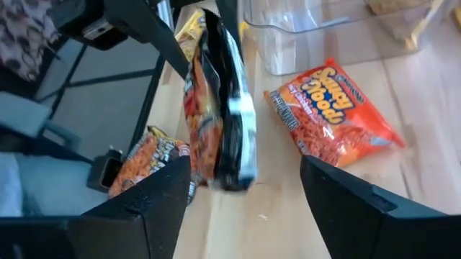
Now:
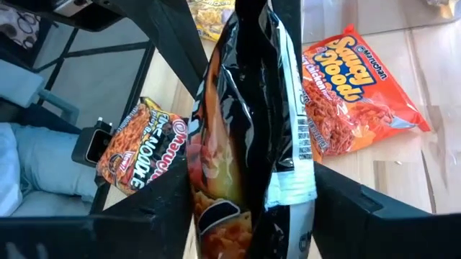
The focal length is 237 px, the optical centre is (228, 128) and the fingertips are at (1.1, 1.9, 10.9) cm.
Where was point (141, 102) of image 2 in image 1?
[149, 131]
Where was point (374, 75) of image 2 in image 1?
[353, 100]
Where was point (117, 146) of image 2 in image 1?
[128, 172]
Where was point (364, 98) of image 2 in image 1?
[346, 120]
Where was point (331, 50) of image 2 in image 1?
[315, 79]
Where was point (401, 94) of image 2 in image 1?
[377, 115]
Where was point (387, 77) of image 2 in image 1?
[364, 101]
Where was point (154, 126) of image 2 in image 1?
[161, 152]
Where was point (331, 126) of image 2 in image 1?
[319, 146]
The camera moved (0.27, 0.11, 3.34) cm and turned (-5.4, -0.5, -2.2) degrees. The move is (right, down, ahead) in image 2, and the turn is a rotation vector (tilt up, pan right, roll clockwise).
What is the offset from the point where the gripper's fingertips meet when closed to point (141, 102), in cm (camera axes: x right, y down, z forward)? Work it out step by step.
In image 1: (149, 131)
Lens distortion: small
Without the rotation = (149, 131) rotated by (5.4, 0.5, 2.2) degrees = (151, 106)
Disparity in x = 151 − 141 = 10 px
Pixels from centre = 151 − 228 = -77 px
Depth = (focal length × move right − pixels from centre × move ahead) ÷ disparity = (237 × 0.27 − (-77) × 3.34) ÷ 10 = (63.99 − (-257.18)) ÷ 10 = 321.17 ÷ 10 = 32.1 cm
Right of the camera = (x − centre x) × depth ÷ focal length = (141 − 228) × 32.1 ÷ 237 = -11.8 cm
Down from the camera = (y − centre y) × depth ÷ focal length = (102 − 128) × 32.1 ÷ 237 = -3.5 cm
Offset = (right, down, depth) − fingertips = (-11.8, -3.5, 32.1) − (1.1, 1.9, 10.9) = (-12.9, -5.4, 21.2) cm
If I closed now, would that point be between the fingertips? no
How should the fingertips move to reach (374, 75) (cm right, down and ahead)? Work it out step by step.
In image 1: (353, 100)
Lens distortion: small
Without the rotation = (353, 100) rotated by (5.4, 0.5, 2.2) degrees = (359, 82)
Disparity in x = 359 − 374 = -15 px
Pixels from centre = 359 − 228 = 131 px
Depth = (focal length × move right − pixels from centre × move ahead) ÷ disparity = (237 × 0.27 − 131 × 3.34) ÷ (-15) = (63.99 − 437.54) ÷ (-15) = -373.55 ÷ (-15) = 24.9 cm
Right of the camera ≈ 15.5 cm
Down from the camera ≈ -5.7 cm
Offset = (right, down, depth) − fingertips = (15.5, -5.7, 24.9) − (1.1, 1.9, 10.9) = (14.4, -7.6, 14.0) cm
If I closed now, would that point be between the fingertips? no
